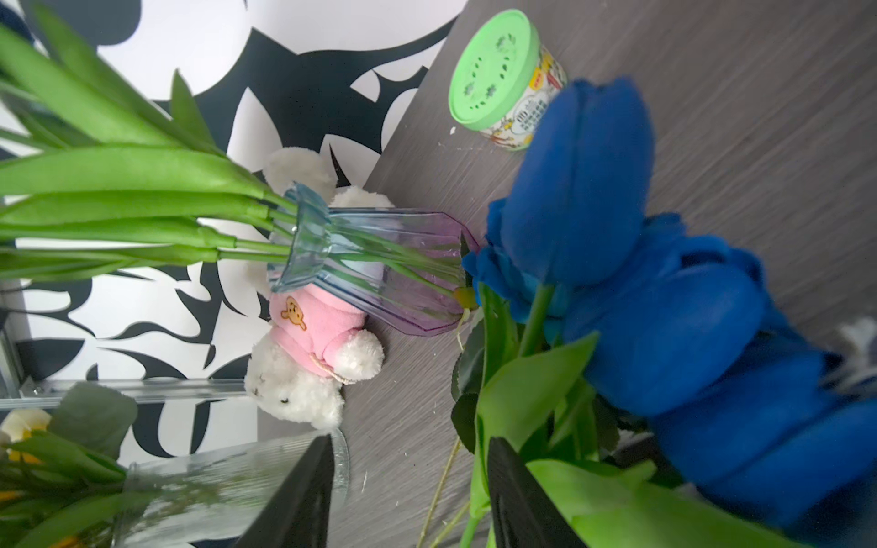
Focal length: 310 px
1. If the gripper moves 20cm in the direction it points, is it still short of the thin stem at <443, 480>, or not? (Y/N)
N
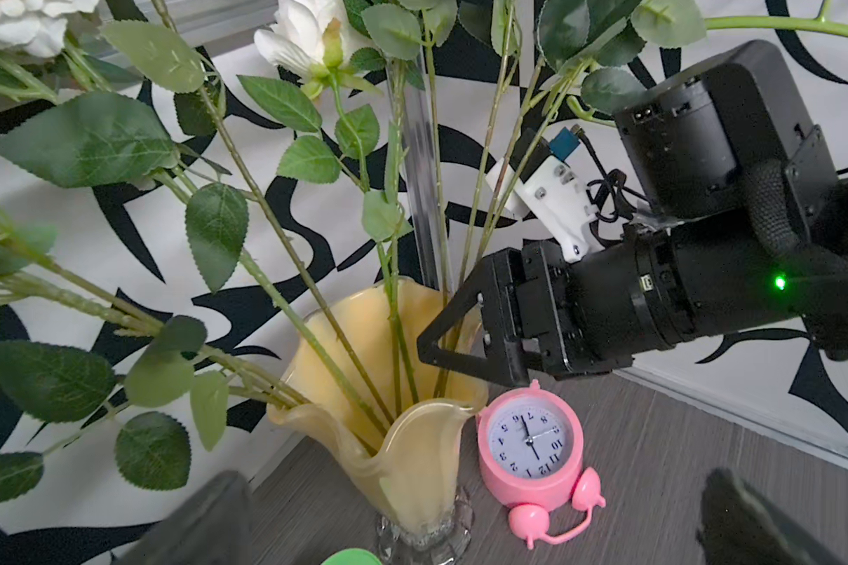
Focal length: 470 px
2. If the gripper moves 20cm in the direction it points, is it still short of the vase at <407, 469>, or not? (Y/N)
N
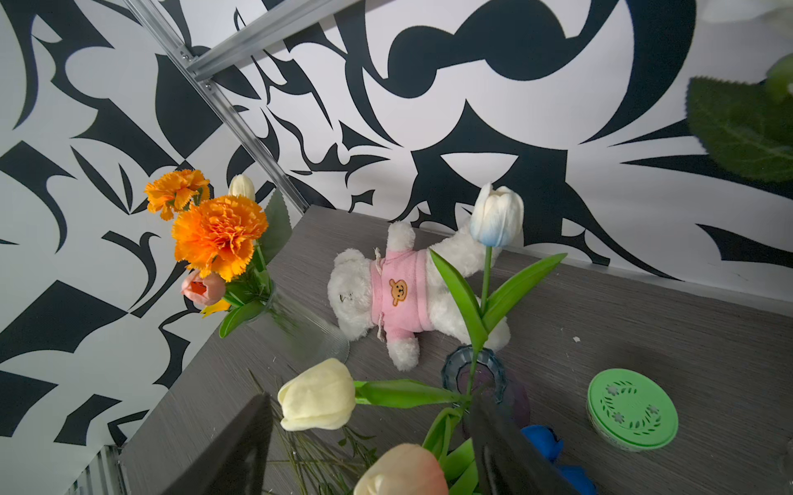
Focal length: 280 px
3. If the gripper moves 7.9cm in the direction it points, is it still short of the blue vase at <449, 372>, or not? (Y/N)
Y
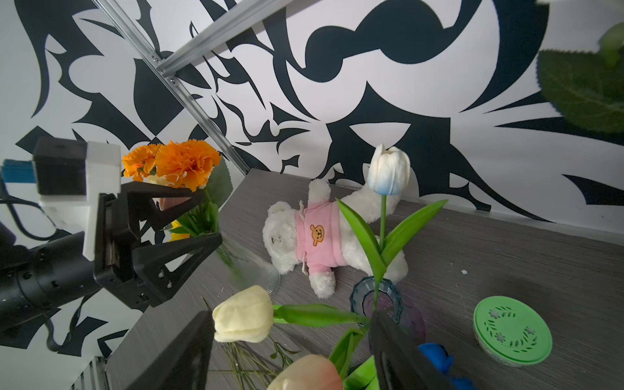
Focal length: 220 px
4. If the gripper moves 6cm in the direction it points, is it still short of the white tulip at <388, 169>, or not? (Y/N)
Y
